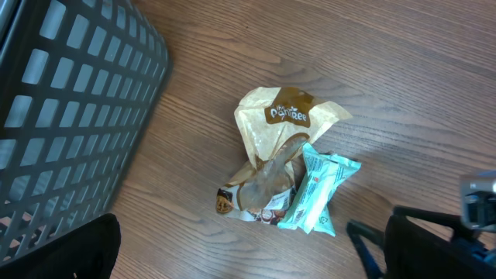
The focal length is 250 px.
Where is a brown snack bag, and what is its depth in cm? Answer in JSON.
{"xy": [284, 118], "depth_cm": 32.5}
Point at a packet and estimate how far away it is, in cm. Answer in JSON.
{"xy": [329, 167], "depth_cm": 34.5}
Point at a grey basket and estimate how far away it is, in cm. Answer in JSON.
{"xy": [87, 63], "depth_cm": 23.7}
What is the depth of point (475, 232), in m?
0.18
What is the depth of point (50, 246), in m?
0.07
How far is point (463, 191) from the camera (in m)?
0.19
